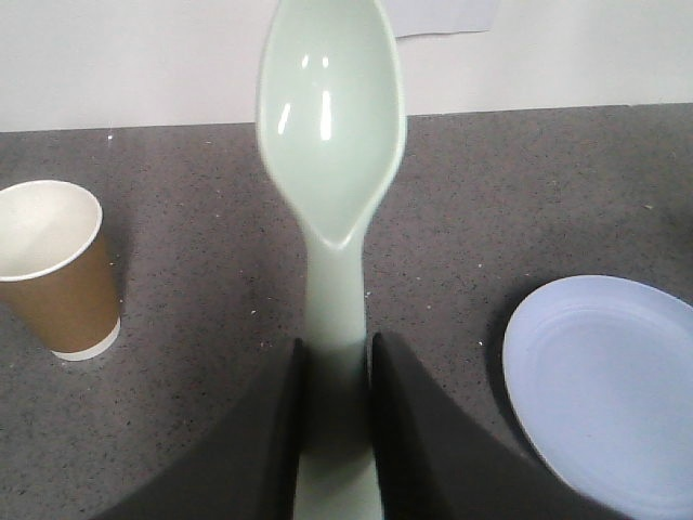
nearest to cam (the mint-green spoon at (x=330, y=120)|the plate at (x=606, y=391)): The mint-green spoon
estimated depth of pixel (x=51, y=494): 0.374m
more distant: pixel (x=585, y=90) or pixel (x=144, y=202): Pixel (x=585, y=90)
